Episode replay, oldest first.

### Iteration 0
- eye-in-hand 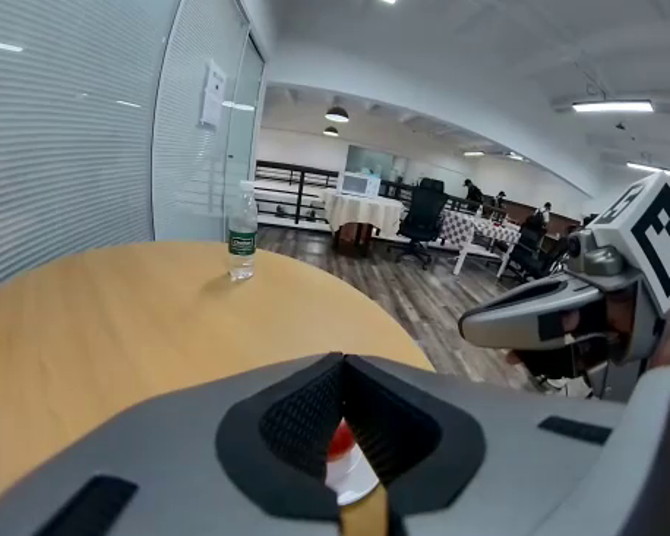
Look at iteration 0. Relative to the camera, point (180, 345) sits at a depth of 0.30 metres.

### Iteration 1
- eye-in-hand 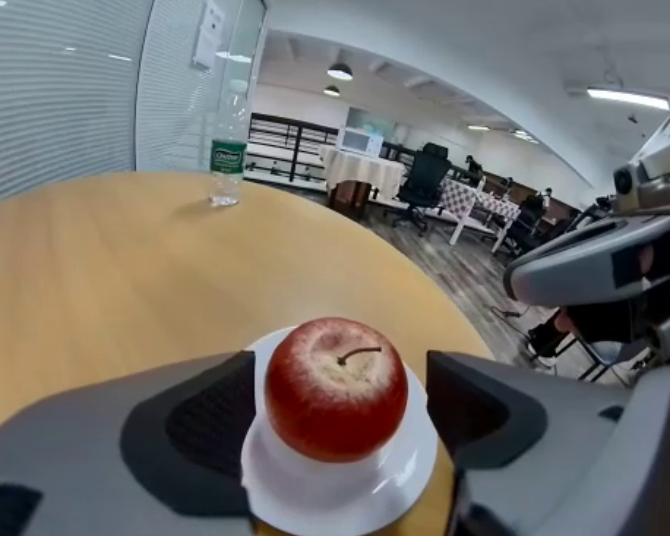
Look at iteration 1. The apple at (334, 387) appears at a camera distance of 0.09 metres.
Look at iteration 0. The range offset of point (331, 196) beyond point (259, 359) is 1.93 metres.
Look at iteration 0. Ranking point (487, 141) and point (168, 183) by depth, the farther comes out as point (487, 141).
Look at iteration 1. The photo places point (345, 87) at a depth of 3.55 metres.
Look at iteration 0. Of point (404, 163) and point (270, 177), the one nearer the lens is point (270, 177).
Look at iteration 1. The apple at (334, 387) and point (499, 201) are 3.29 metres apart.
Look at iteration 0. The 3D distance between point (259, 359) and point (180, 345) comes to 0.13 metres.
